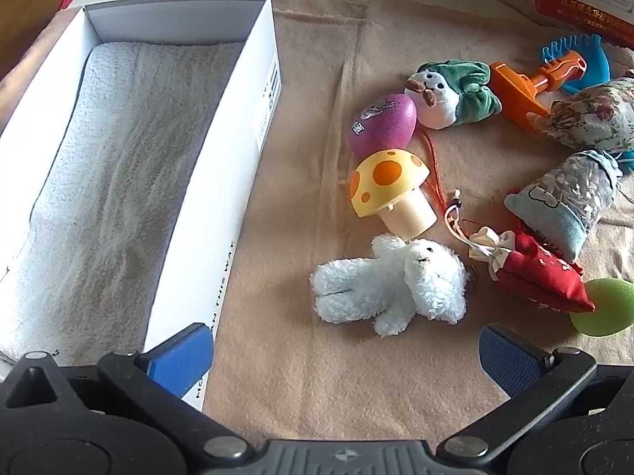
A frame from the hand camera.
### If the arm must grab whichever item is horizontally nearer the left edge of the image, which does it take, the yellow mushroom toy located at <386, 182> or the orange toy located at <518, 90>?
The yellow mushroom toy

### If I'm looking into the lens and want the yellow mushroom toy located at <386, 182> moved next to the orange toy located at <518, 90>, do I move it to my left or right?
Left

